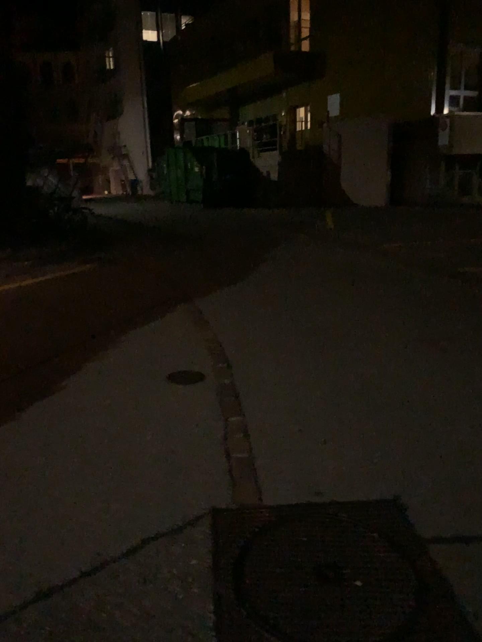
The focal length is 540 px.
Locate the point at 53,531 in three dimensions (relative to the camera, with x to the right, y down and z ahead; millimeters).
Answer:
(-758, 883, 2170)

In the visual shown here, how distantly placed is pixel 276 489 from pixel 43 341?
109 inches

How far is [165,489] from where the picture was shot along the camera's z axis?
8.08 ft

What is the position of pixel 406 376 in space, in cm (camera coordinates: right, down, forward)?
(116, 43, 373)

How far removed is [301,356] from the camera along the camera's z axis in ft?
13.6

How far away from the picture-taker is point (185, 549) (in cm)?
208

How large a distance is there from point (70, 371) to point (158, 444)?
4.27ft

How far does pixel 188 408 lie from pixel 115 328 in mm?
1837

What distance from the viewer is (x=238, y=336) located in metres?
4.67

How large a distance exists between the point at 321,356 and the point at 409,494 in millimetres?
1789

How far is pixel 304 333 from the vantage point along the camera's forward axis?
469 cm

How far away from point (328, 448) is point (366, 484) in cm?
35

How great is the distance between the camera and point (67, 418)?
10.3 feet

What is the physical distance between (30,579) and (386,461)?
1686 mm

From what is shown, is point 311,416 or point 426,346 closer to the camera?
point 311,416

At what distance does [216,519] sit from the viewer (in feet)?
7.41

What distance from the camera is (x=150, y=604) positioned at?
183cm

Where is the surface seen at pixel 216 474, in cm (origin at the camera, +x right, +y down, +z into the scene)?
(-12, 78, 261)

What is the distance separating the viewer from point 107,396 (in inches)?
136
